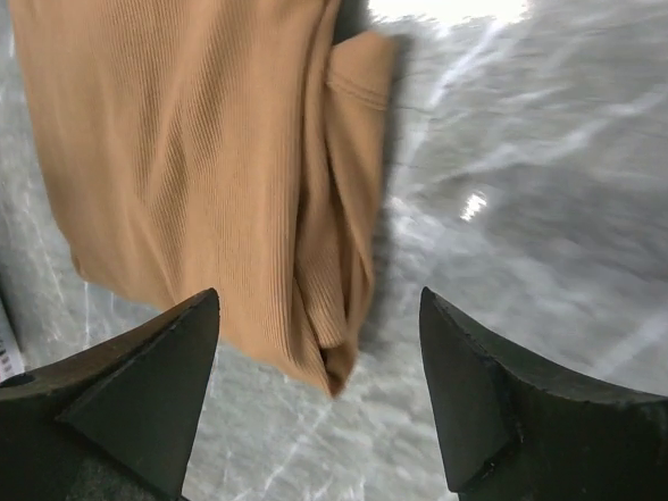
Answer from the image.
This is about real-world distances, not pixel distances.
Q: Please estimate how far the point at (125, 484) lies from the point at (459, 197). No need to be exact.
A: Roughly 14 cm
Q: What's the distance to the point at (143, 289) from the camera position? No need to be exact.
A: Roughly 25 cm
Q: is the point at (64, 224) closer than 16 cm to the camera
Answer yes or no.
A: No
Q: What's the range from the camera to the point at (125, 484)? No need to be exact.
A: Roughly 8 cm
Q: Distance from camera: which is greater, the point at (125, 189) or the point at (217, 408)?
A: The point at (217, 408)
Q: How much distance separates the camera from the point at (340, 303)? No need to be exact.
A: Roughly 18 cm
